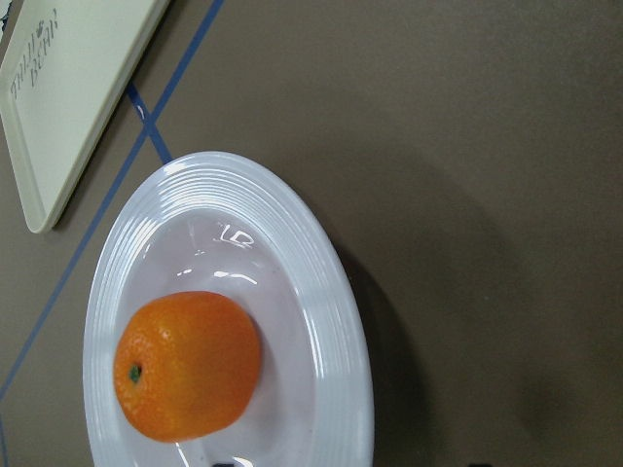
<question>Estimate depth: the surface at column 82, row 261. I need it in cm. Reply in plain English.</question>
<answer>The z-distance from the camera to the surface at column 82, row 261 is 39 centimeters.</answer>
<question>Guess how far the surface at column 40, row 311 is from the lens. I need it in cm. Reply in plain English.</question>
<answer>In this image, the depth of the surface at column 40, row 311 is roughly 44 centimeters.</answer>
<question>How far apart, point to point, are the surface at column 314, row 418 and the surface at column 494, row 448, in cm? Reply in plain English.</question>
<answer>Measured point to point, the surface at column 314, row 418 and the surface at column 494, row 448 are 7 centimeters apart.</answer>
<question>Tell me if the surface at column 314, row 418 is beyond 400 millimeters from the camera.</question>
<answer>no</answer>
